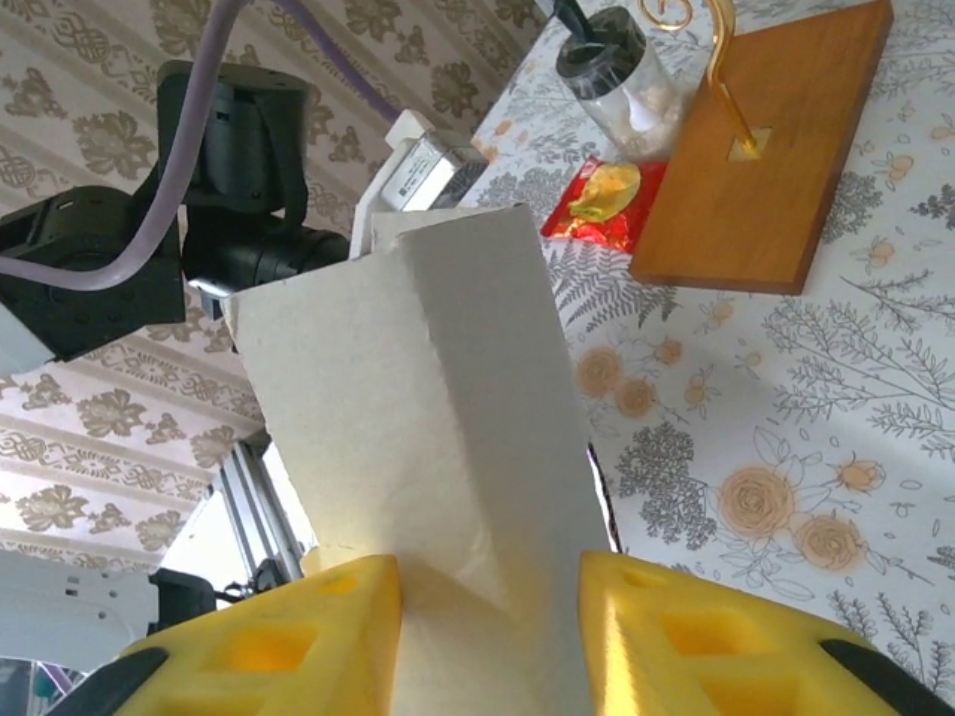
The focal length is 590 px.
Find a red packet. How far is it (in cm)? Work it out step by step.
Pixel: (605, 194)
Endpoints: (595, 242), (611, 164)
Span in the image = √((611 - 595)² + (242 - 164)²) = 80 px
Physical span ≈ 6.9 cm
Depth = focal length × physical span / span in the image = 590 × 6.9 / 80 = 50.9 cm
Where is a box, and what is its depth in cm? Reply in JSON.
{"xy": [418, 388], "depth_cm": 8.0}
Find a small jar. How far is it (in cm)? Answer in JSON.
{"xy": [620, 82], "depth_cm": 42.0}
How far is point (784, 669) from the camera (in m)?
0.06
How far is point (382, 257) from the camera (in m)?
0.07
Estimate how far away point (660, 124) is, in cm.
45.4
